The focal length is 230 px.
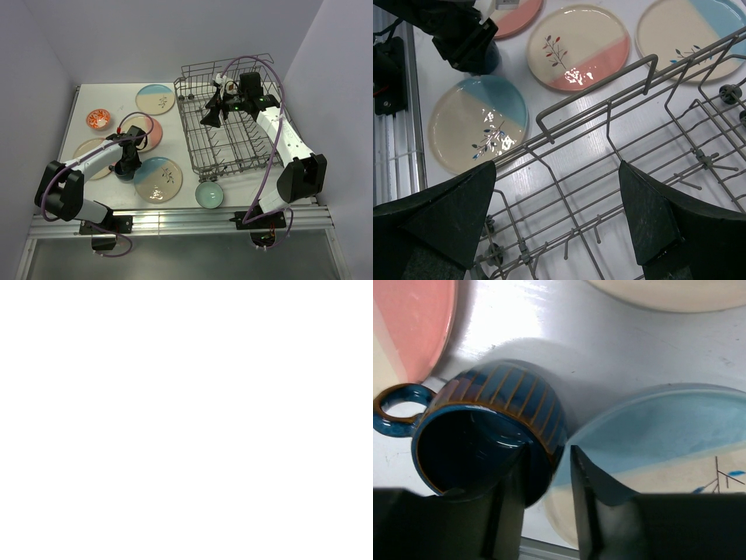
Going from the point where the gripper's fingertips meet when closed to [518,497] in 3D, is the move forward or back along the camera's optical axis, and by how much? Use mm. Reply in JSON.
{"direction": "back", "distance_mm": 38}

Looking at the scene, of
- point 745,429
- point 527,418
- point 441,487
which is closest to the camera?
point 527,418

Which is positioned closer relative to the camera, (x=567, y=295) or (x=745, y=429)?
(x=567, y=295)

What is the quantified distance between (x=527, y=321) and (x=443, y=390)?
63mm

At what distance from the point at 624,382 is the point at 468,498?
122mm

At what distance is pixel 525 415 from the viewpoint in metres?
0.113

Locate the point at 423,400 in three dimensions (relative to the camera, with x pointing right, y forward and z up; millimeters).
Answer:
(-82, 137, 13)

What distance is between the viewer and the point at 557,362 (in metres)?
0.149

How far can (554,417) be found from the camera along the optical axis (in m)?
0.133

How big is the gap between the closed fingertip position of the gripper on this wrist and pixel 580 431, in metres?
0.028

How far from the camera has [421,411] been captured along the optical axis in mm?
176

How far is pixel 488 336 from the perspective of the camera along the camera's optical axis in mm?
143

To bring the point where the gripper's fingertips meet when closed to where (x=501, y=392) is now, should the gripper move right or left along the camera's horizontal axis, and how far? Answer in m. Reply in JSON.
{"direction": "left", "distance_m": 0.022}

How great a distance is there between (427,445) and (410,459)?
10.2cm

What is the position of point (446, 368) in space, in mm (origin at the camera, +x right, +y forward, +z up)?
(-78, 156, 37)

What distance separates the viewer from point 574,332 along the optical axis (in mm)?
138

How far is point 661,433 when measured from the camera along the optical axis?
6.38 inches

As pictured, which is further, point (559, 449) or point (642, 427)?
point (642, 427)

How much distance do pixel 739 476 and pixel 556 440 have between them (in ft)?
0.509

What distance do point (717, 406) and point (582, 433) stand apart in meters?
0.091

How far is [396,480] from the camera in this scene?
225mm

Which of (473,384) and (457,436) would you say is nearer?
(473,384)

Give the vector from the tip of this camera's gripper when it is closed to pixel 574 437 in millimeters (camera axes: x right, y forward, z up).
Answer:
(17, 18, 6)

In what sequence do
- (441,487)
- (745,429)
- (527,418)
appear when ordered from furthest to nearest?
(745,429) > (441,487) > (527,418)

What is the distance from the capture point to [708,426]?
15.6 cm

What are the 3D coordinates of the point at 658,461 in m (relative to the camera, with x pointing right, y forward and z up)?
(0.078, 0.176, -0.031)
